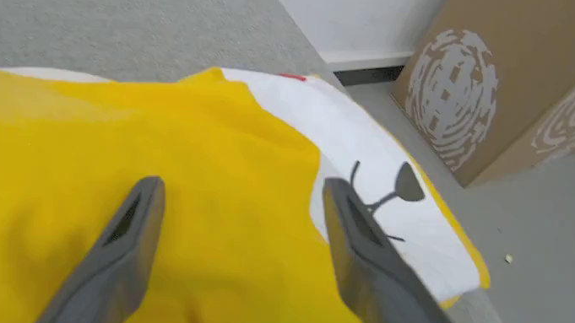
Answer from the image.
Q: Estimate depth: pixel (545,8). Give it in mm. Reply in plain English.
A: From where the picture was taken, pixel (545,8) is about 570 mm away.
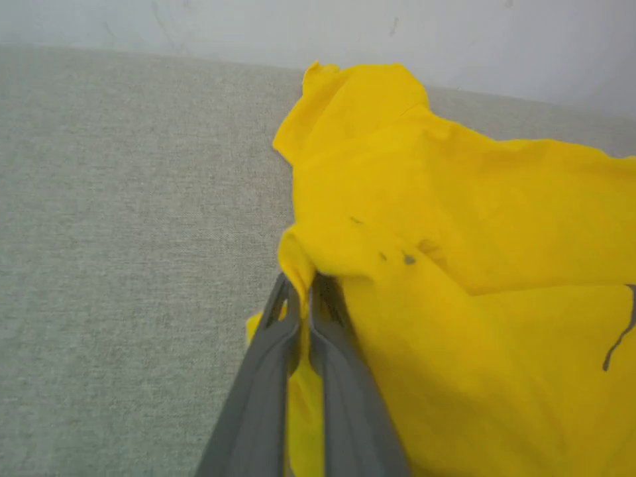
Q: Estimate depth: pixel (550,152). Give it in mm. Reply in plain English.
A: From where the picture was taken, pixel (550,152) is about 237 mm away.
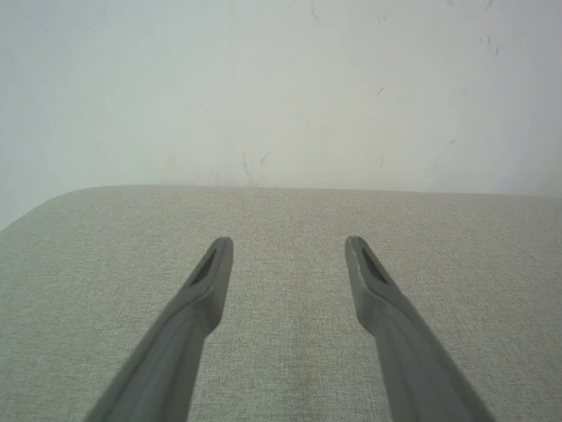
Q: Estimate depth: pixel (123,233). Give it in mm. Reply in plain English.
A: From where the picture was taken, pixel (123,233) is about 329 mm away.
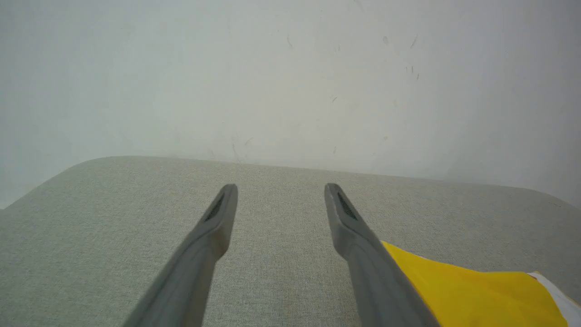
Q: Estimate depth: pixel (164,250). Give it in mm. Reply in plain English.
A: From where the picture was taken, pixel (164,250) is about 237 mm away.
